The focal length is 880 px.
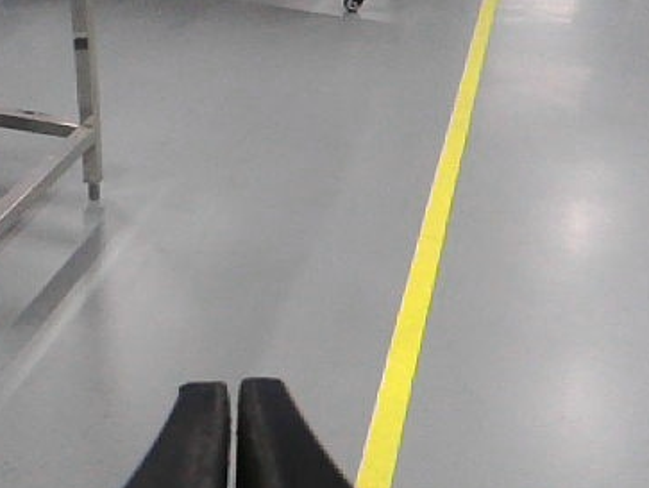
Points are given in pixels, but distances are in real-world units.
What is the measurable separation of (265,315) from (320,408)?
275 millimetres

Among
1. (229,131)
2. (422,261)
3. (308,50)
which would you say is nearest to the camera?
(422,261)

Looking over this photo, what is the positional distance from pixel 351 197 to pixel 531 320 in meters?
0.574

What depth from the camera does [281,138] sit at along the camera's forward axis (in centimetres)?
246.3

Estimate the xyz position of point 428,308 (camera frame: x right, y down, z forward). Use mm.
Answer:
(209, 131, 1842)

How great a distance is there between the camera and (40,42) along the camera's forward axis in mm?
2981

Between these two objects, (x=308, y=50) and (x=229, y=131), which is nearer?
(x=229, y=131)

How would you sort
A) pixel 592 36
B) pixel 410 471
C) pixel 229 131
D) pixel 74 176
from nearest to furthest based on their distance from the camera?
1. pixel 410 471
2. pixel 74 176
3. pixel 229 131
4. pixel 592 36

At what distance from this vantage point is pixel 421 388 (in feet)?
5.339

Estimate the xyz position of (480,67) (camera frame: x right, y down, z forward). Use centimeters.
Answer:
(51.9, -59.7, 304.4)

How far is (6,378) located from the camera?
5.059 feet

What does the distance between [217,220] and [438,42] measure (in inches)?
58.92

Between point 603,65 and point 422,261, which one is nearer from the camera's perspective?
point 422,261

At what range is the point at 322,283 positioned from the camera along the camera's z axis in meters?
1.880

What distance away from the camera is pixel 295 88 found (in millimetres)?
2780

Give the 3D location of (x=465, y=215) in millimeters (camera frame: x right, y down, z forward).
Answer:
(338, -70, 2183)

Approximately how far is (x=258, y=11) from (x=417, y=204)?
152.5 centimetres

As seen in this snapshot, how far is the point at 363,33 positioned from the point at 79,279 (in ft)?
5.921

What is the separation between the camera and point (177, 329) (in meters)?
1.701

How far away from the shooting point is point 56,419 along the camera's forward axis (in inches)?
57.75

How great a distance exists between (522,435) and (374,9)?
2.306 meters

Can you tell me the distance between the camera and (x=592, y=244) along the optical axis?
2122 mm

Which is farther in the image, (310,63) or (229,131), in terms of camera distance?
(310,63)
